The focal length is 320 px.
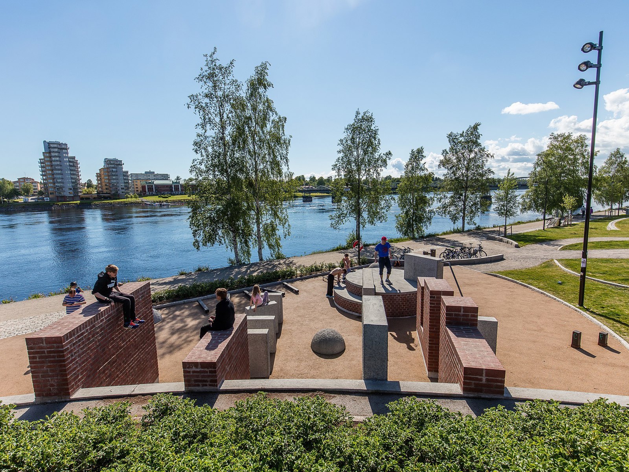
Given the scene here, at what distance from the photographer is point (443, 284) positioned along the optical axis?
7.25m

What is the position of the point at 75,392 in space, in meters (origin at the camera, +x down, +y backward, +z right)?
(2.42, -4.90, -3.70)

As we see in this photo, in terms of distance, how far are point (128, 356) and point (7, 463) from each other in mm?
3627

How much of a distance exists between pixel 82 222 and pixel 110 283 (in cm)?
8191

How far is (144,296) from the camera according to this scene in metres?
7.06

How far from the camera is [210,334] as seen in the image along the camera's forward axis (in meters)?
5.93

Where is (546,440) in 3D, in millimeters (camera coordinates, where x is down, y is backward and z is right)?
(1943, -3012, 2205)

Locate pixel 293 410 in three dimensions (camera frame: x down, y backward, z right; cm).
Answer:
(207, -376, -25)

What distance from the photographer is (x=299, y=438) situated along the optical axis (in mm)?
3346

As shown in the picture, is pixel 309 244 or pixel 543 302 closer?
pixel 543 302

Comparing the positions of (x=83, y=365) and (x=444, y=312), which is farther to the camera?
(x=444, y=312)

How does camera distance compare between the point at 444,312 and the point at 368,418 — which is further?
the point at 444,312

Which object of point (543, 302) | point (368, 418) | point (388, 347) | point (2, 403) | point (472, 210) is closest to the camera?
point (368, 418)

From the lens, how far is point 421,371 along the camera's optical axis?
7.56 metres

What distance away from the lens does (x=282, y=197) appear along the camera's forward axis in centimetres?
2481

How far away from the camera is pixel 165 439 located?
323 centimetres

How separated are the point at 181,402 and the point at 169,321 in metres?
8.32

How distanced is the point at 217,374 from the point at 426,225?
32.9 meters

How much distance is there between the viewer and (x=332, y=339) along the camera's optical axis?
337 inches

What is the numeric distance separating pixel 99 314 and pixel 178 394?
2.08m

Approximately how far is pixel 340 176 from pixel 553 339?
2152 cm

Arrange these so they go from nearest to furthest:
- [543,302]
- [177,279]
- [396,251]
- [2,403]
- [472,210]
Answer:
[2,403] < [543,302] < [177,279] < [396,251] < [472,210]

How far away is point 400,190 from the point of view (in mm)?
33125
